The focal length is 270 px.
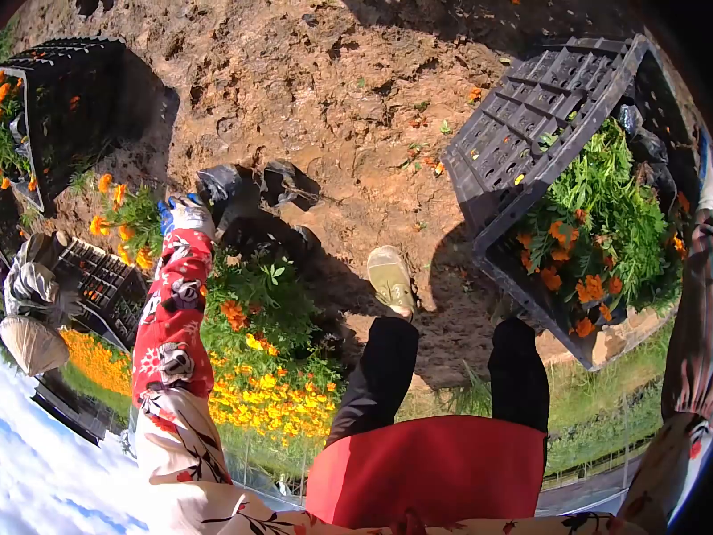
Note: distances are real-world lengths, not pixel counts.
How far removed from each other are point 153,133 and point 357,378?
2.328 feet

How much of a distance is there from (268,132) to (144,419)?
482 mm

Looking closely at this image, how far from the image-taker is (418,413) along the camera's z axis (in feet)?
3.539

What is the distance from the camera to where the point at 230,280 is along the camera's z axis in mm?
493

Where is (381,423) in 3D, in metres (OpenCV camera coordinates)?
(0.058, 0.314, 0.492)

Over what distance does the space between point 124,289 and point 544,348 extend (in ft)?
5.019

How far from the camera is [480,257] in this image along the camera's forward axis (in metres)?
0.252

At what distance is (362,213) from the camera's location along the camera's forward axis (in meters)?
0.549

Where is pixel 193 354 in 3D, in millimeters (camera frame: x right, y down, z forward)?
(-181, 97, 256)

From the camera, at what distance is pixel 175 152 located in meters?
0.463

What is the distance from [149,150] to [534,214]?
73.8 centimetres

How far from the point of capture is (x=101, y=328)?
0.807 meters

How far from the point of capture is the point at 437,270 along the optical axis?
0.624 metres

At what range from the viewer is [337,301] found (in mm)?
756

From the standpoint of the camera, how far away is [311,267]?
0.613 m

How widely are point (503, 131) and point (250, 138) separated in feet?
1.404

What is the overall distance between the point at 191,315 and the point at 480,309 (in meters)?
0.686

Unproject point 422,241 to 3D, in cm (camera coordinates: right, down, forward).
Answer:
(14.3, -5.6, 57.5)
